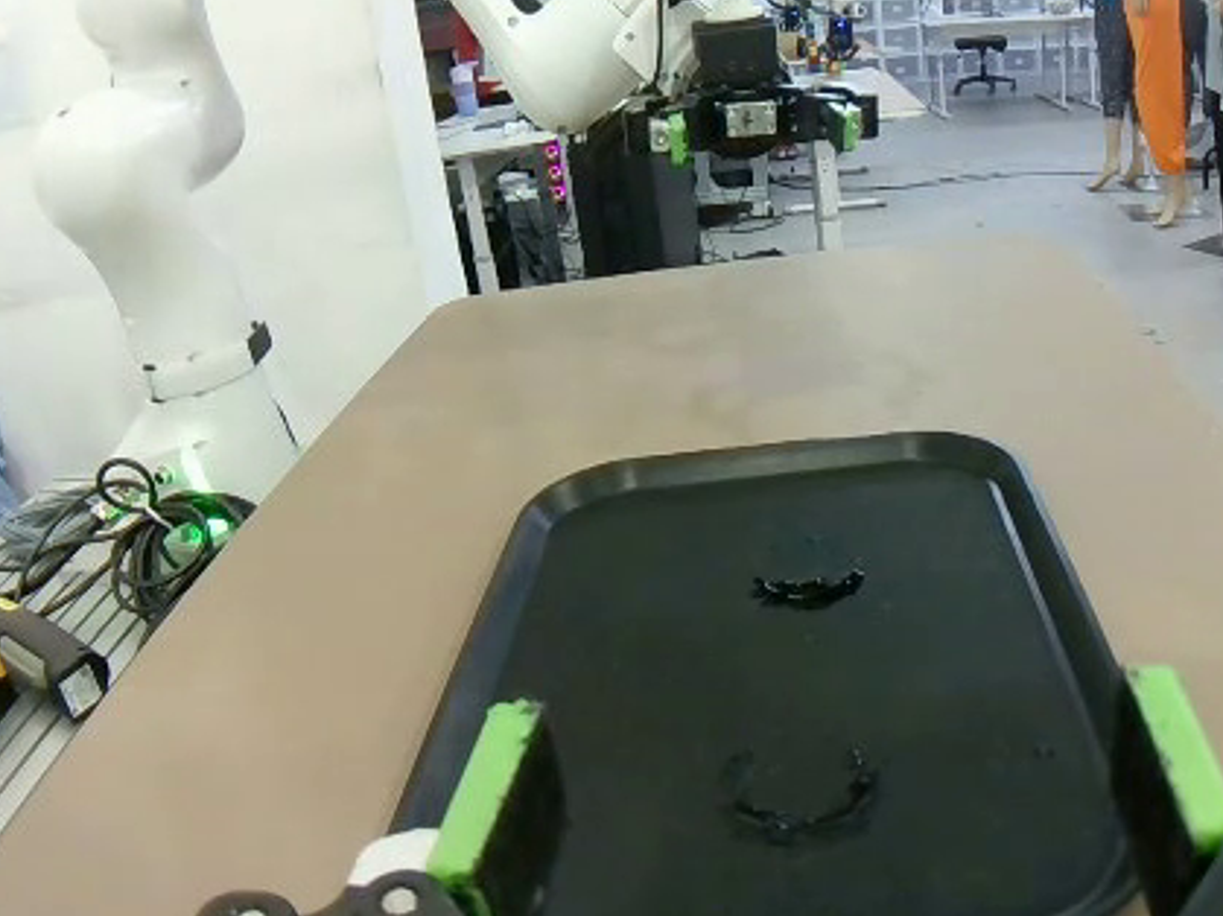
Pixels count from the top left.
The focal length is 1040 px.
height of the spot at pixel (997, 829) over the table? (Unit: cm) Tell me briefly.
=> Measured up from the table, the spot at pixel (997, 829) is at 0.0 centimetres.
